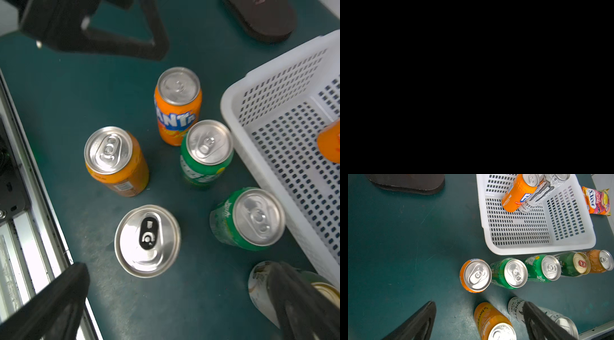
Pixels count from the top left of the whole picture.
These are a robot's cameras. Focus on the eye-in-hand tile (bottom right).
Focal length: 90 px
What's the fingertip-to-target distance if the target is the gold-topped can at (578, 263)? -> roughly 11.4 inches
